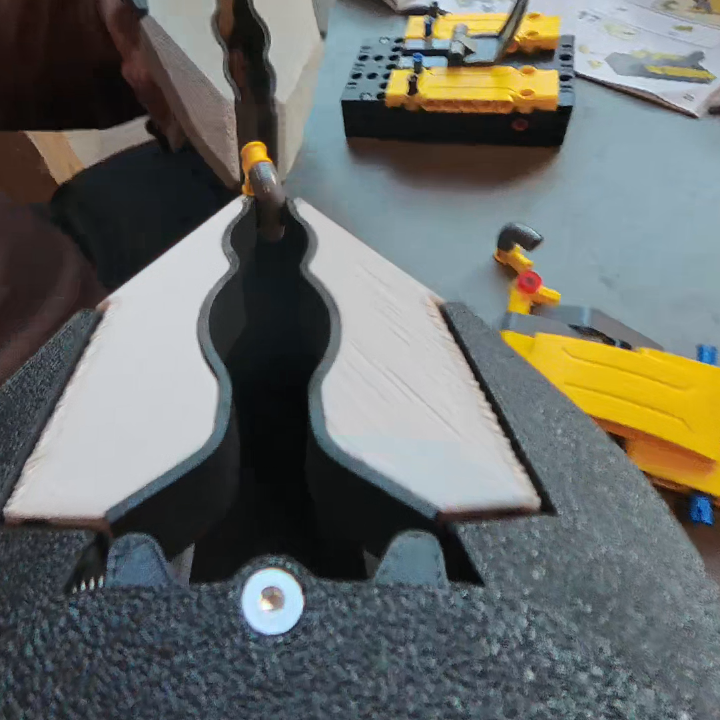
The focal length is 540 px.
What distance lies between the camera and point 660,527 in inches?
2.90

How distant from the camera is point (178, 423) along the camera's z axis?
0.074m

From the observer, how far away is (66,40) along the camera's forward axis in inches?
10.51

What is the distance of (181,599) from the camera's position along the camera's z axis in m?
0.055

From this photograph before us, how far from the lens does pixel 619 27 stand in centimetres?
29.1

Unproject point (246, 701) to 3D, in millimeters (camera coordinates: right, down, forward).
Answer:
(-10, 28, 50)

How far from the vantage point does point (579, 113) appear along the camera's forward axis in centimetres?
26.6

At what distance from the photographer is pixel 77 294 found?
26.4 centimetres

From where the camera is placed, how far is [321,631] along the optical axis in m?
0.056

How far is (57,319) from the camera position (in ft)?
0.788

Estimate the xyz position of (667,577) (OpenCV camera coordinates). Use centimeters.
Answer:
(3.2, 2.2, 6.9)
